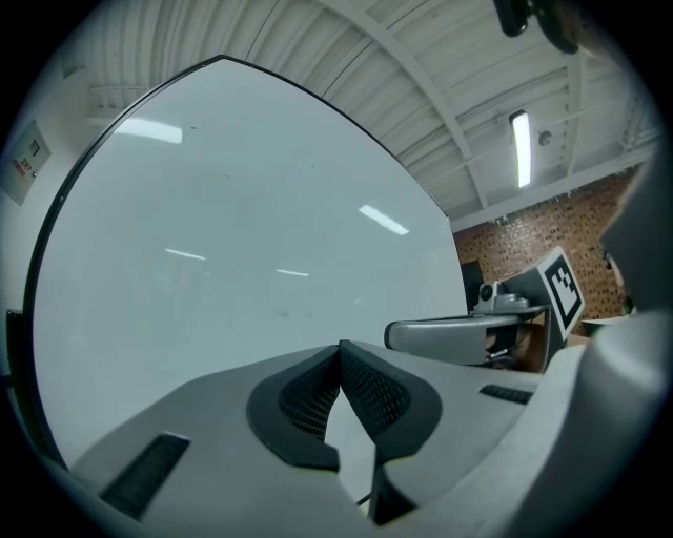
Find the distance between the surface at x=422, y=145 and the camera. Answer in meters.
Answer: 1.363
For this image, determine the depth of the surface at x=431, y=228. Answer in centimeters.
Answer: 51.3
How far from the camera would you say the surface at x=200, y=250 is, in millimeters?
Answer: 113
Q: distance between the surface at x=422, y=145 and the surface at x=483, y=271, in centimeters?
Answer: 204.5
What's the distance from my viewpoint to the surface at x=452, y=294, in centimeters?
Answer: 52.5
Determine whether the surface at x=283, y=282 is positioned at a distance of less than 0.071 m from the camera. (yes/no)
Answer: no
